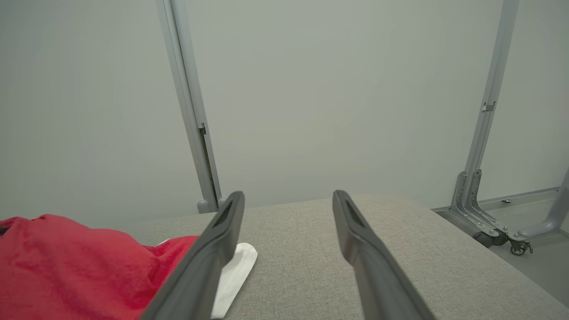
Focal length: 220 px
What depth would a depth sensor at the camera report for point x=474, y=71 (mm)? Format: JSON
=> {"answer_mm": 687}
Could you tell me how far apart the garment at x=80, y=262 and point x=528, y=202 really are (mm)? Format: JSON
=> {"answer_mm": 1460}
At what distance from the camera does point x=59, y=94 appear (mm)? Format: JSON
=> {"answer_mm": 587}
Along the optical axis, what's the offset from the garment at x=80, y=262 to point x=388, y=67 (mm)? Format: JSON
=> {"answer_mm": 434}
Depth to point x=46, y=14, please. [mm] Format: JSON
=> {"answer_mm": 515}
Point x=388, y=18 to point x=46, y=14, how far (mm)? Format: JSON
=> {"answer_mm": 915}
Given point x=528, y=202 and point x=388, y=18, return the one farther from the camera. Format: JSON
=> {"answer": "point x=528, y=202"}
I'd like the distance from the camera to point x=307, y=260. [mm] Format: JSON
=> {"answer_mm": 292}
